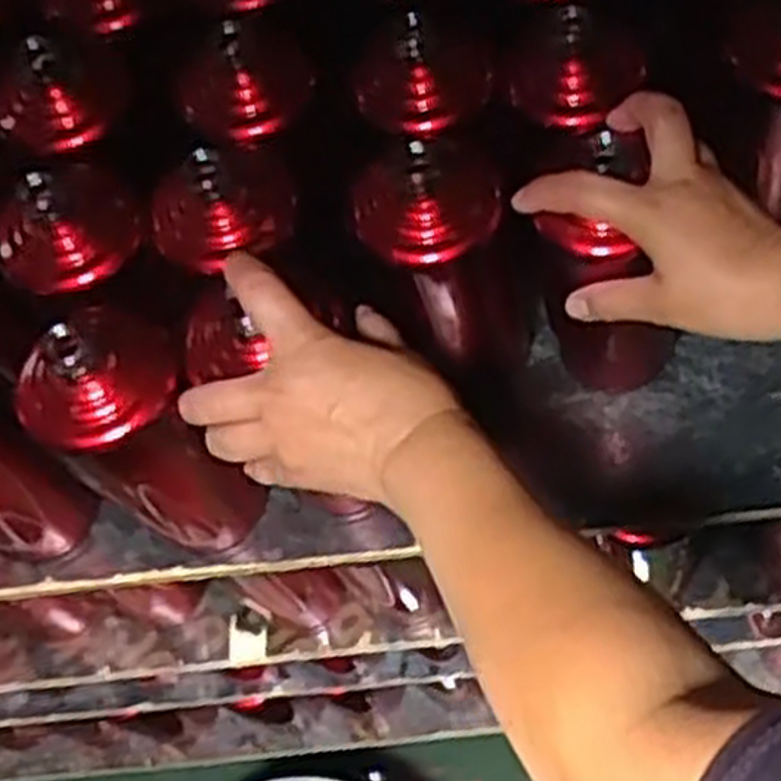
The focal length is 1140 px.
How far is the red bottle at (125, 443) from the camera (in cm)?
63.6
